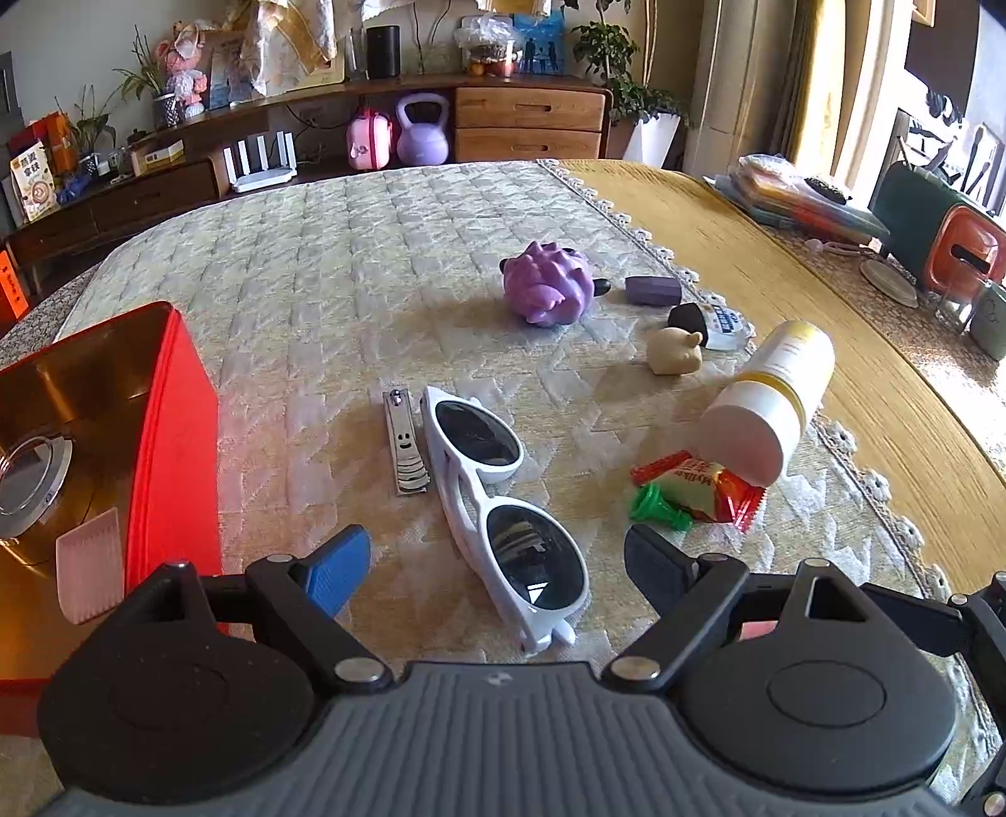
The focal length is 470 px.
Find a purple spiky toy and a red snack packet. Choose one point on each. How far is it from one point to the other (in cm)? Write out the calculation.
Purple spiky toy: at (546, 285), depth ≈ 24.3 cm
Red snack packet: at (714, 494), depth ≈ 17.0 cm
Gap in the image plane ≈ 11.7 cm
Depth gap = 24.3 - 17.0 = 7.3 cm
Total distance = √(gap in the image plane² + depth gap²) = √(11.7² + 7.3²) = 13.8 cm
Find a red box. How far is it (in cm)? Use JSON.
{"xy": [127, 387], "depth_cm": 20.2}
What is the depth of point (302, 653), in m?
0.06
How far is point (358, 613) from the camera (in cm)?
15.4
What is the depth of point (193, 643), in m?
0.06
